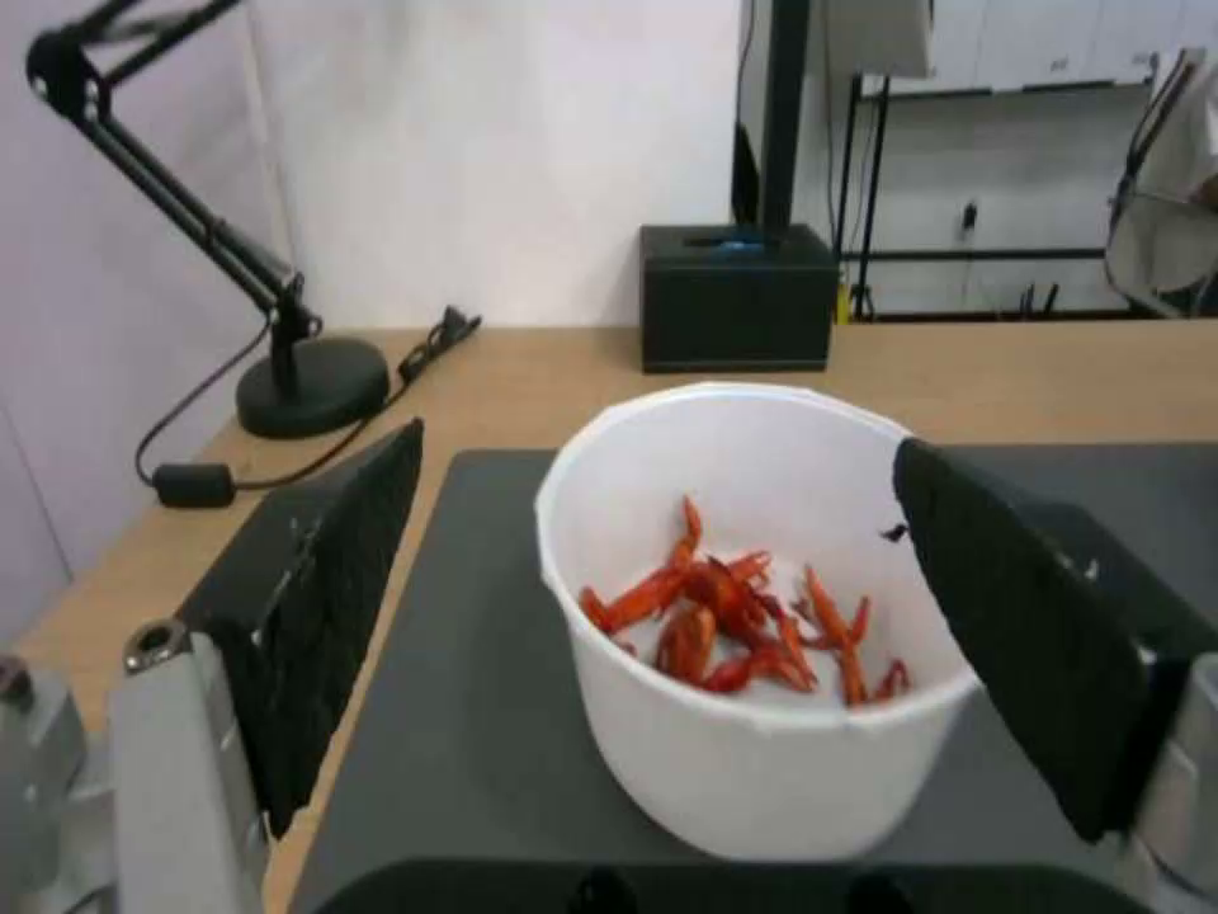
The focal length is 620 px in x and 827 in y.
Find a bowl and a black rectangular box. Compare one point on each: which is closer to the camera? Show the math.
Bowl: at (768, 772), depth ≈ 23.5 cm
Black rectangular box: at (733, 300), depth ≈ 62.7 cm
Comparison: 23.5 < 62.7
Answer: bowl
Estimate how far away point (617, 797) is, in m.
0.305
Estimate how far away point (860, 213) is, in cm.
282.9
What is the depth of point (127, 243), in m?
0.688
